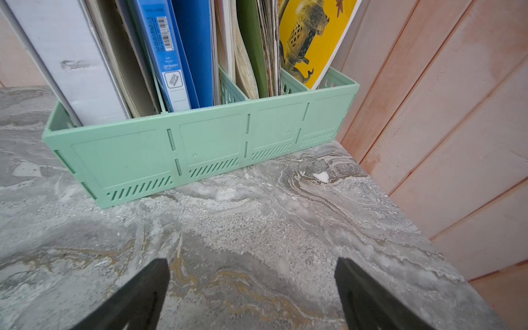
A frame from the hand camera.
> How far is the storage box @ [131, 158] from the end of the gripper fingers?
~0.146m
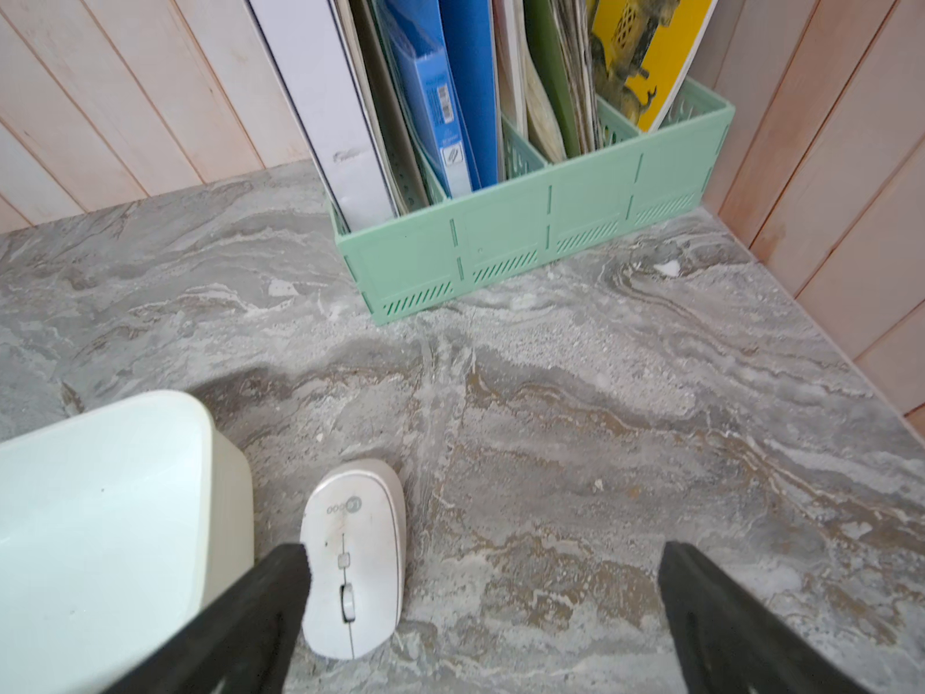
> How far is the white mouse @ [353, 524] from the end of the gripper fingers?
~0.158m
